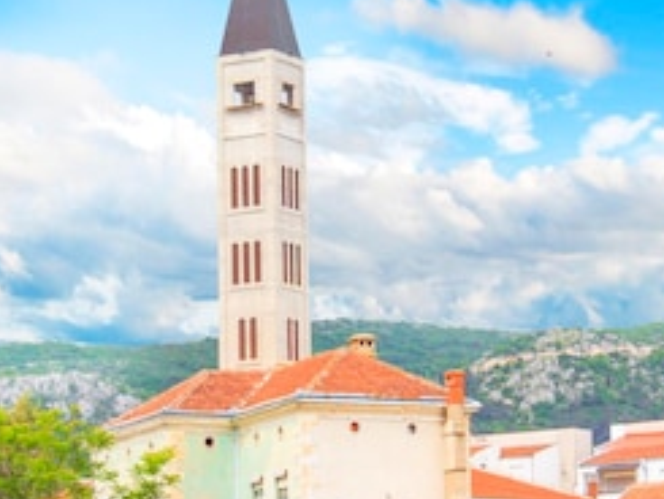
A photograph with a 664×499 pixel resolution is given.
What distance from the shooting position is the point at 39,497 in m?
45.9

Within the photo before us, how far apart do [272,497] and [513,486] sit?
23918 mm

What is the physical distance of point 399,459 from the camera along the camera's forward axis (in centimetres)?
5034

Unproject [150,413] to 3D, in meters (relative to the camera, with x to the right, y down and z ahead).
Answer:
(-5.10, 4.61, 53.93)

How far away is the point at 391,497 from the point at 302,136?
25723 mm

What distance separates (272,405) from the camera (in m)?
50.9

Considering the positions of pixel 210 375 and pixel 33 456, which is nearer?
pixel 33 456

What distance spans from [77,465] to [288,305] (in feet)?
88.6

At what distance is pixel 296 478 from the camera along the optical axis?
163ft

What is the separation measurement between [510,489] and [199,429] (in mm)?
22296

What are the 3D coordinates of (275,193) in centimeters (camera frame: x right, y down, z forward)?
(-212, -206, 7154)

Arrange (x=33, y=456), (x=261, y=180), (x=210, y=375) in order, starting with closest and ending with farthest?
(x=33, y=456), (x=210, y=375), (x=261, y=180)

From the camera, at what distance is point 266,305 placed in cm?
7109

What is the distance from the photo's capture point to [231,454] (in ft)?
177

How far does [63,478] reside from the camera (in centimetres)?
4425

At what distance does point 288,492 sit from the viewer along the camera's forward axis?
50.2 metres

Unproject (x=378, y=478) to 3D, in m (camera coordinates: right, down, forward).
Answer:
(1.19, 5.95, 49.96)

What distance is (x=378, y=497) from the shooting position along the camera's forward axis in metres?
49.9

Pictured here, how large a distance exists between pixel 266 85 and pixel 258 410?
2264cm

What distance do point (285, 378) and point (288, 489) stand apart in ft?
13.9

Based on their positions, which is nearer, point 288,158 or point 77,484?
point 77,484

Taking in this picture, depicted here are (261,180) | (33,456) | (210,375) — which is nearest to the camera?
(33,456)

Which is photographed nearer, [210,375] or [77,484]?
[77,484]
